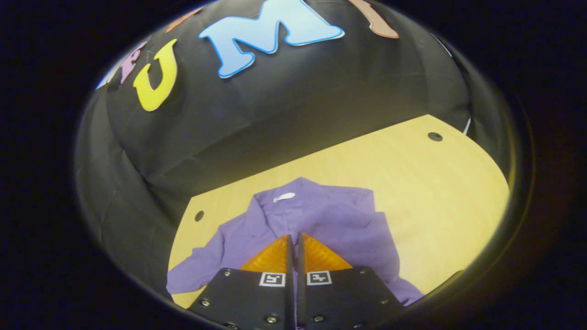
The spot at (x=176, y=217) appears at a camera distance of 64 cm.
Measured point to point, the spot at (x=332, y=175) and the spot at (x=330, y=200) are 10 cm apart.
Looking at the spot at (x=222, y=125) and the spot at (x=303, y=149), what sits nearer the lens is the spot at (x=222, y=125).
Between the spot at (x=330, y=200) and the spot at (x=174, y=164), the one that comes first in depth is the spot at (x=330, y=200).
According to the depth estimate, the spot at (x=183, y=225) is 43 cm from the camera.
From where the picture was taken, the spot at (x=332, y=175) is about 36 cm away.
